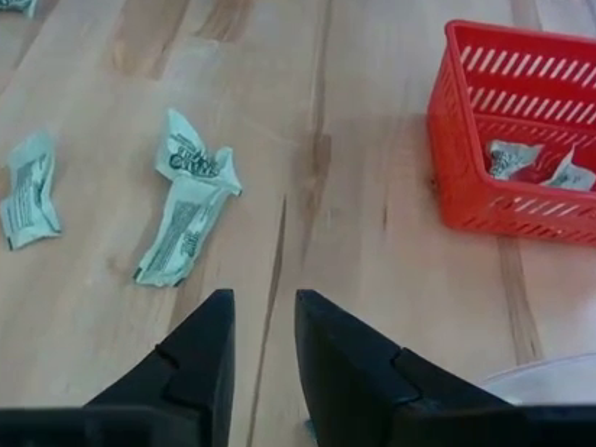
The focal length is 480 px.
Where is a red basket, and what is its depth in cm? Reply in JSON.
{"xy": [590, 97], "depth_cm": 28.2}
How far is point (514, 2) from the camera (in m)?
0.370
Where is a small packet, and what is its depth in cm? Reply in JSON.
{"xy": [25, 209], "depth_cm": 23.3}
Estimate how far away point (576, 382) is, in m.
0.220
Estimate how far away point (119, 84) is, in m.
0.289
